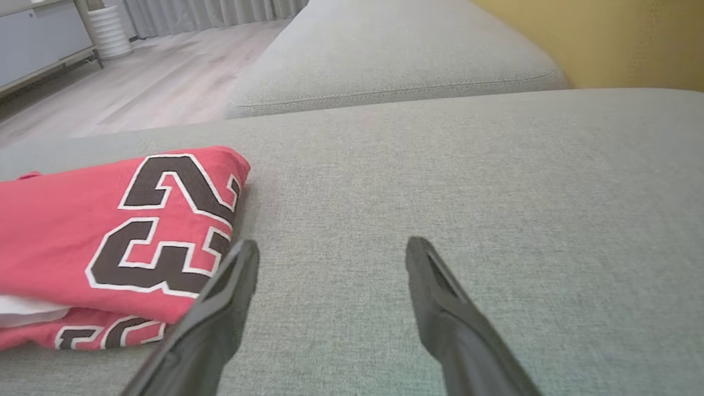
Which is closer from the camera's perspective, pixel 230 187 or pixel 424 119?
pixel 230 187

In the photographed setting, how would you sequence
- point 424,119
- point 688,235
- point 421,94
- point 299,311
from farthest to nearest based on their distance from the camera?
point 421,94
point 424,119
point 688,235
point 299,311

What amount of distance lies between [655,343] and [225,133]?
358 mm

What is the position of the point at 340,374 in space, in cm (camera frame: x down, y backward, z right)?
(7.4, -14.8, -0.5)

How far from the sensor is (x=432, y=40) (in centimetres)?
64.7

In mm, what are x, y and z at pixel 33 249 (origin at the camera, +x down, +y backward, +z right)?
(27, -181, -172)

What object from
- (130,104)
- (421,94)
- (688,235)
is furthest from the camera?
(130,104)

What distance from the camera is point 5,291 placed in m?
0.168

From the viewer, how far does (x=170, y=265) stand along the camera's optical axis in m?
0.174

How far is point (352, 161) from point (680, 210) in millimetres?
200

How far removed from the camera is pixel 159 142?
0.368 meters

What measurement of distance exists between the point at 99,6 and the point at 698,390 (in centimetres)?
379.7

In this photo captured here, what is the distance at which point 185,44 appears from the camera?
300.6 centimetres

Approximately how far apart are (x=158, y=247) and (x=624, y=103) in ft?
1.332

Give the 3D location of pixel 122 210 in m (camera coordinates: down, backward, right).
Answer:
(0.007, -0.195, -0.129)

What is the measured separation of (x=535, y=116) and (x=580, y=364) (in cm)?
23.9

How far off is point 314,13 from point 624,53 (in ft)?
2.591

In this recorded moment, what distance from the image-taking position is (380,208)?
230mm

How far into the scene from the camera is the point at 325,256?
0.200 metres

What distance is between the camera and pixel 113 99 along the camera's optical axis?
191.3 centimetres

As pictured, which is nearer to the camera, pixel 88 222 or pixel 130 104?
pixel 88 222

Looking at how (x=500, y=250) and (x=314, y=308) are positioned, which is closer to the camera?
(x=314, y=308)

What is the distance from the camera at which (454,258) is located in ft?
0.632
